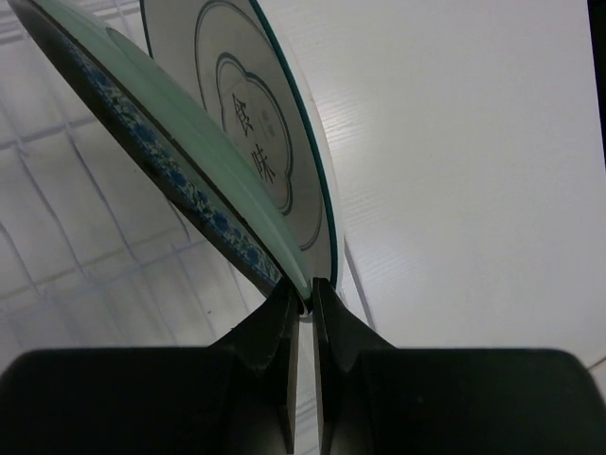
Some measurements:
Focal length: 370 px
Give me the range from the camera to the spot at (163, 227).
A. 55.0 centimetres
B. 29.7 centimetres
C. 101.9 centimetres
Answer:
B
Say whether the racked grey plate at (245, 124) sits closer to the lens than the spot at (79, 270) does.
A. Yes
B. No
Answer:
A
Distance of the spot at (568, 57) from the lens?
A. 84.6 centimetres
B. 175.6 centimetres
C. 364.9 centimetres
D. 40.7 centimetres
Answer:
D
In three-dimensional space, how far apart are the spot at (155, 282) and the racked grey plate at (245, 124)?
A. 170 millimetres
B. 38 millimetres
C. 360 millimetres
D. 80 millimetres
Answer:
A
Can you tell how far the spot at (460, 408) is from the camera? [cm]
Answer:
3.1 centimetres
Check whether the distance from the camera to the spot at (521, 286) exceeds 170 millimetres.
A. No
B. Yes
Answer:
B
